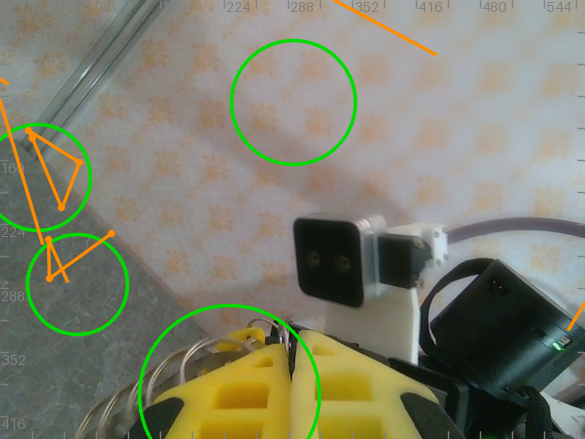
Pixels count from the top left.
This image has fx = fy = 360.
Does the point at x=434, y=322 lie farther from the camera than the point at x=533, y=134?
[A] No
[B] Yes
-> [A]
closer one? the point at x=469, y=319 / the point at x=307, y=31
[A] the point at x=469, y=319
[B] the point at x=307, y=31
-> [A]
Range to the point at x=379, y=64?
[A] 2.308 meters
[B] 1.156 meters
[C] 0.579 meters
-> [C]
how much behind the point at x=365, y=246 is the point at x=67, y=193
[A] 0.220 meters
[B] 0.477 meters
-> [B]
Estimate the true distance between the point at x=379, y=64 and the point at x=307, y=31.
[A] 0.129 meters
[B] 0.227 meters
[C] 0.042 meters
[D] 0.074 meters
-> [A]
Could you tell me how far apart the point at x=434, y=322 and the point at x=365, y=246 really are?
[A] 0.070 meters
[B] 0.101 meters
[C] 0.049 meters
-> [B]
